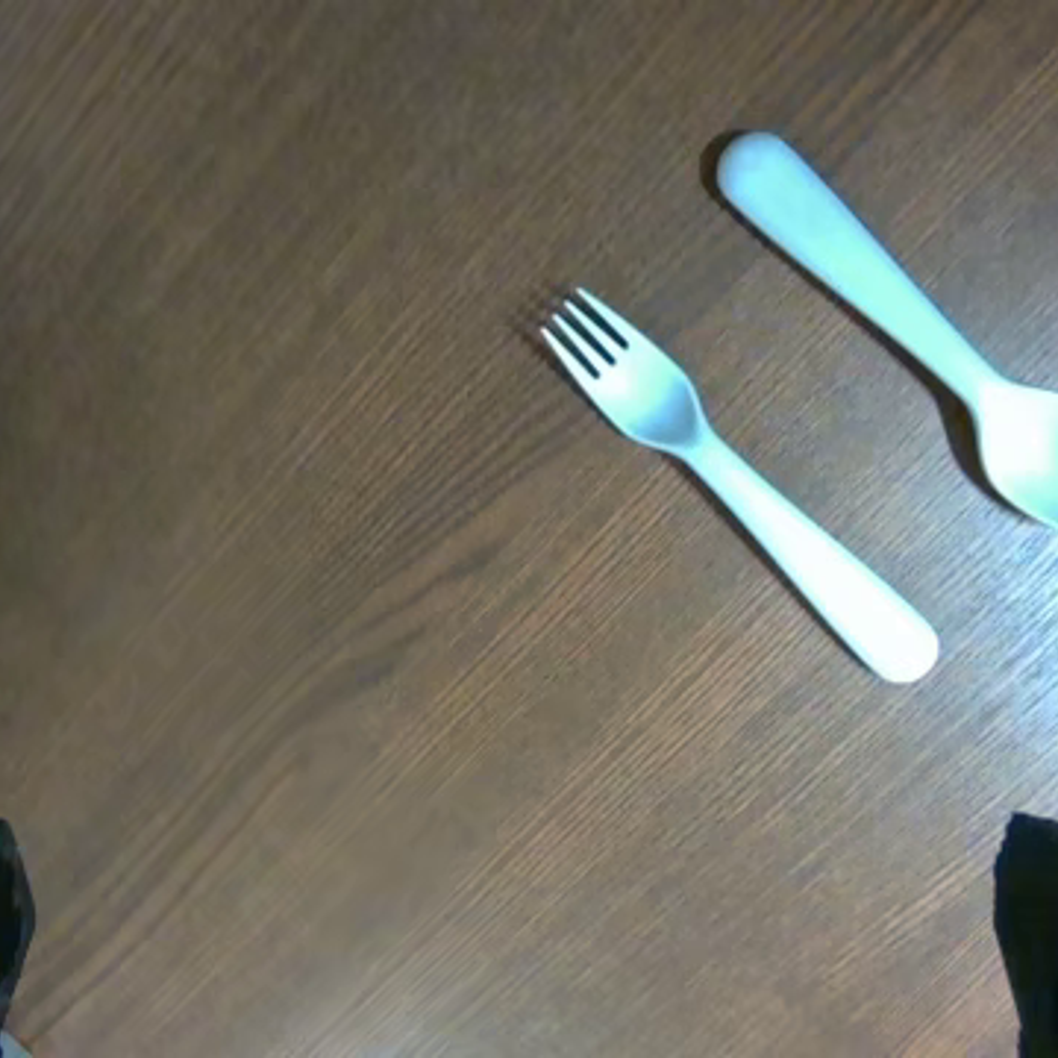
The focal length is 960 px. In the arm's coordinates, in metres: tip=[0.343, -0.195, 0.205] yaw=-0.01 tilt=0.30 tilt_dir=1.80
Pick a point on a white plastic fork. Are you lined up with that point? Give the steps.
White plastic fork: at (624, 371)
Where the gripper would land: (541, 544)
Error right in the image ≈ 0.024 m
Error up in the image ≈ 0.054 m
Image right, in the arm's axes = (cos(yaw), sin(yaw)) = (cos(-0.01), sin(-0.01)) = (1.000, -0.010)
Image up, in the arm's axes = (-sin(yaw), cos(yaw)) = (0.010, 1.000)
Move = error right × image right + error up × image up = 0.024 × (1.000, -0.010) + 0.054 × (0.010, 1.000) = (0.025, 0.054) m
New position = tip + move = (0.343, -0.195) + (0.025, 0.054) = (0.368, -0.141) m
Length of the move = √(0.025² + 0.054²) = 0.060 m
Lined up (within 0.02 m)? 0.060 ≥ 0.02, so no
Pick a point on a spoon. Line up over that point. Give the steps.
Spoon: at (1047, 454)
Where the gripper would land: (541, 544)
Error right in the image ≈ 0.151 m
Error up in the image ≈ 0.032 m
Image right, in the arm's axes = (cos(yaw), sin(yaw)) = (cos(-0.01), sin(-0.01)) = (1.000, -0.010)
Image up, in the arm's axes = (-sin(yaw), cos(yaw)) = (0.010, 1.000)
Move = error right × image right + error up × image up = 0.151 × (1.000, -0.010) + 0.032 × (0.010, 1.000) = (0.151, 0.030) m
New position = tip + move = (0.343, -0.195) + (0.151, 0.030) = (0.494, -0.165) m
Length of the move = √(0.151² + 0.030²) = 0.154 m
Lined up to begin with (within 0.02 m)? 0.154 ≥ 0.02, so no
